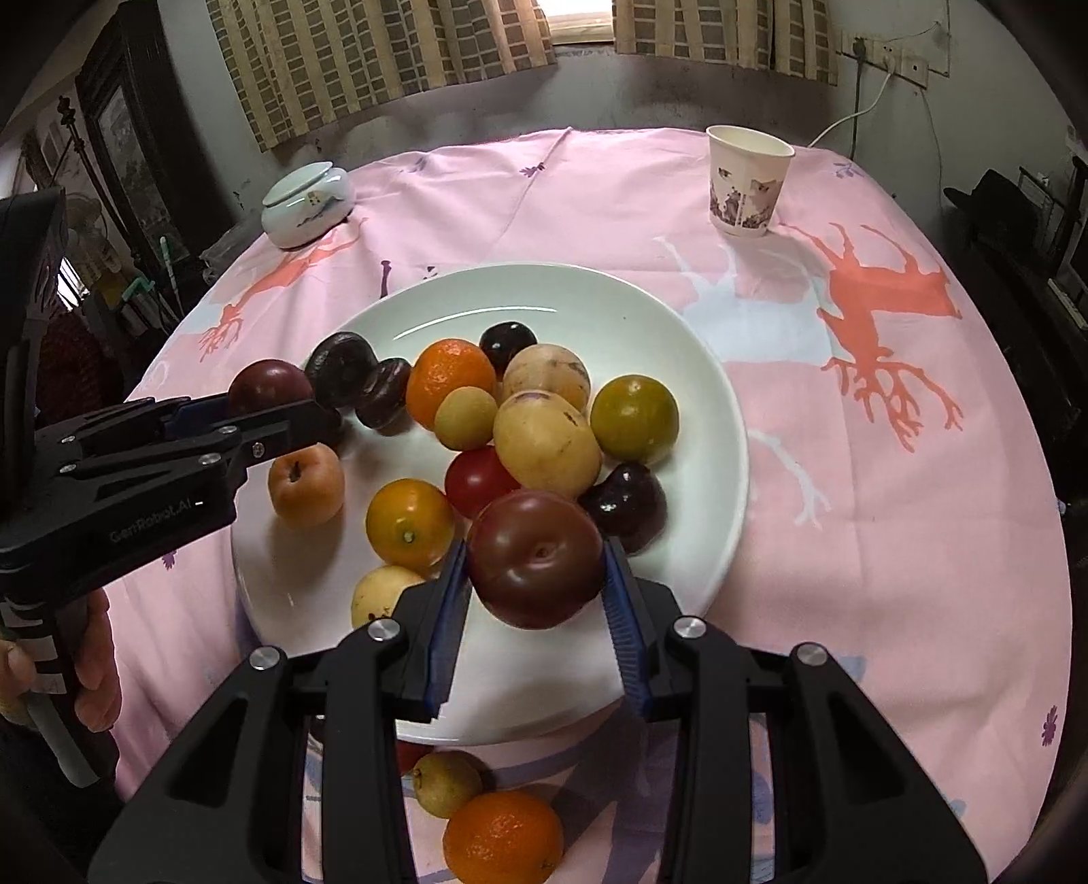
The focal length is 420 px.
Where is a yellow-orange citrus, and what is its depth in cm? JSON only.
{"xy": [410, 524], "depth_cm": 14.9}
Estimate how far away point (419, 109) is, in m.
0.813
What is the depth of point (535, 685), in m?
0.136
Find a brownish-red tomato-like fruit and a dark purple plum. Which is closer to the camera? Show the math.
Brownish-red tomato-like fruit: at (536, 559), depth ≈ 10.3 cm
Dark purple plum: at (624, 505), depth ≈ 15.1 cm
Depths: 10.3 < 15.1
Closer to the camera: brownish-red tomato-like fruit
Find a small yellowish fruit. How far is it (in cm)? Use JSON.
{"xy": [447, 783], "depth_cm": 11.1}
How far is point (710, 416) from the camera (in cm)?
17.1
